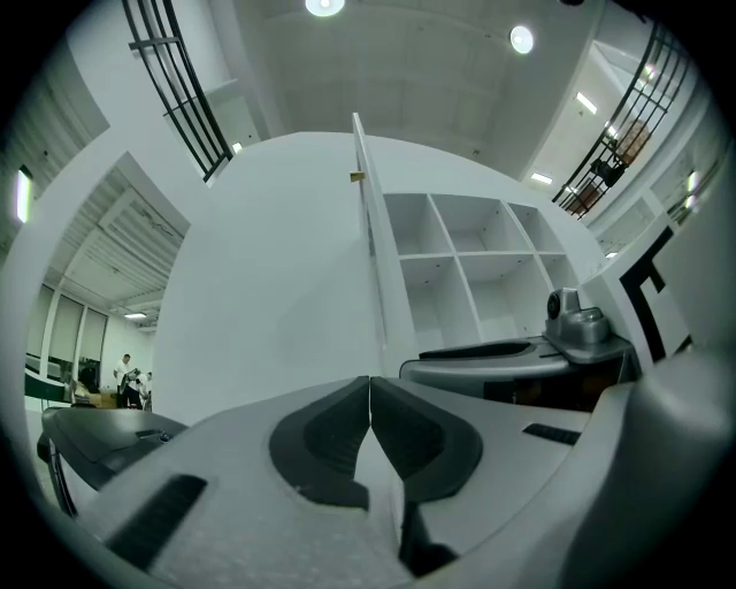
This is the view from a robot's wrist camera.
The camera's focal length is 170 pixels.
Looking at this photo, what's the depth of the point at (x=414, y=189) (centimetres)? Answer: 98.8
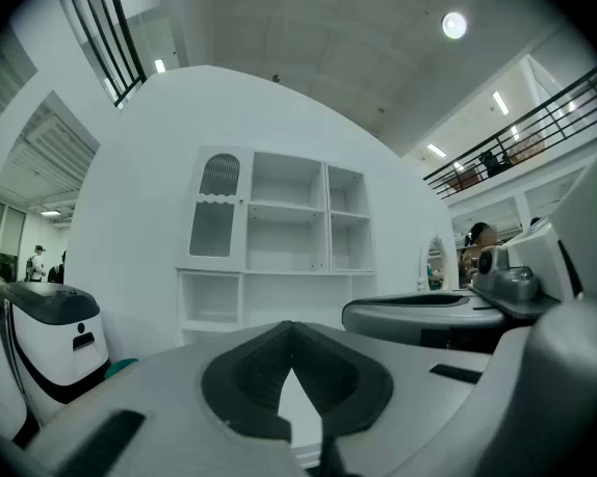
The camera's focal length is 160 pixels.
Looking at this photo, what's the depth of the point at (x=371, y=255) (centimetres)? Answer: 84.2
